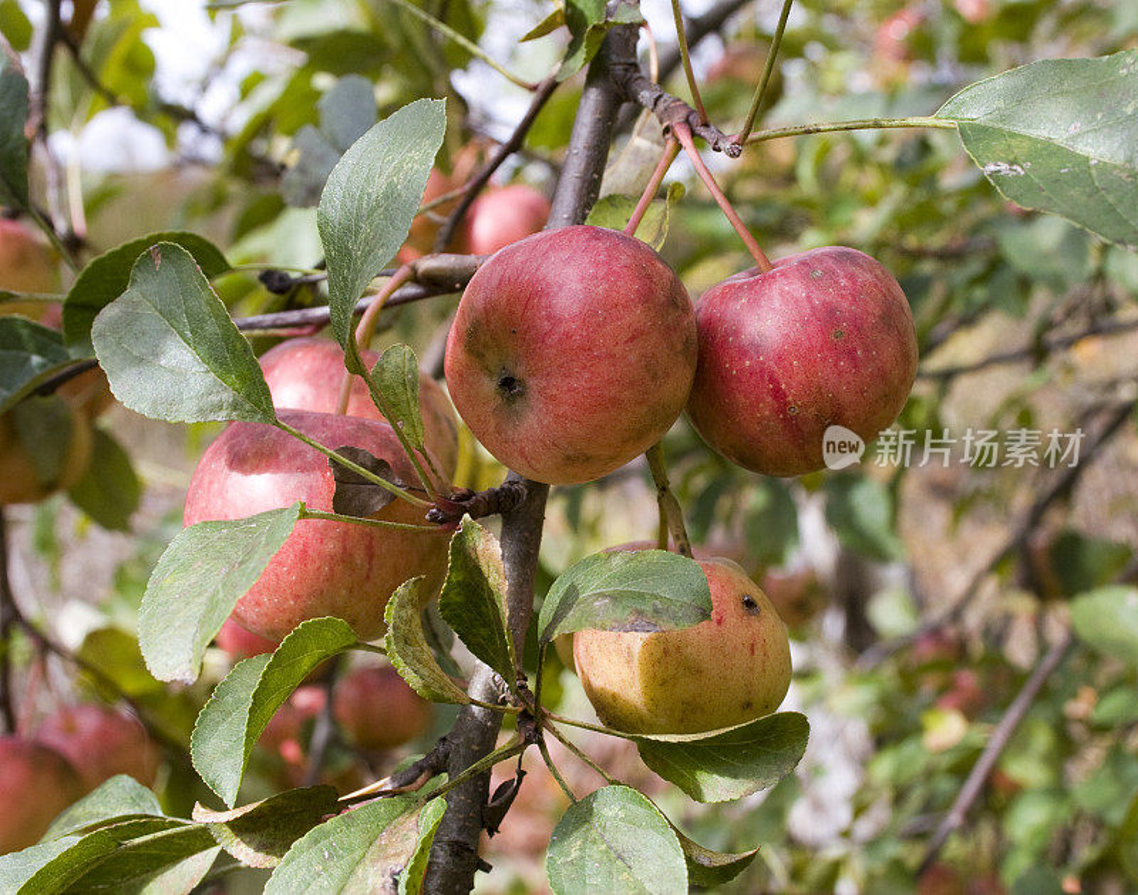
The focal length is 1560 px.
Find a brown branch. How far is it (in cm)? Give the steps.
Location: (995, 749)
Endpoints: (918, 874), (1069, 632)
Span in pixels = sqrt((1069 - 918)^2 + (874 - 632)^2) = 285 px
True span ≈ 14.3 cm
Depth = focal length * true span / span in pixels = 1560 * 14.3 / 285 = 78.3 cm
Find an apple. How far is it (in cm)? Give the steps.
Location: (315, 544)
Endpoints: (221, 436), (431, 595)
Span in pixels = sqrt((431 - 221)^2 + (595 - 436)^2) = 263 px
True span ≈ 6.8 cm
Depth = focal length * true span / span in pixels = 1560 * 6.8 / 263 = 40.3 cm
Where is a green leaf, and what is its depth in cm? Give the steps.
Location: (376, 205)
Endpoints: (333, 330), (416, 100)
Span in pixels = sqrt((416 - 333)^2 + (330 - 100)^2) = 245 px
True span ≈ 5.8 cm
Depth = focal length * true span / span in pixels = 1560 * 5.8 / 245 = 36.9 cm
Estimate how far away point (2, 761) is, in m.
0.639
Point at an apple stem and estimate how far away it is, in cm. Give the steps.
Location: (719, 197)
Endpoints: (676, 124), (767, 271)
Span in pixels = sqrt((767 - 676)^2 + (271 - 124)^2) = 173 px
True span ≈ 4.5 cm
Depth = focal length * true span / span in pixels = 1560 * 4.5 / 173 = 40.6 cm
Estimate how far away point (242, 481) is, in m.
0.400
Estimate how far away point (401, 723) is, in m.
0.767
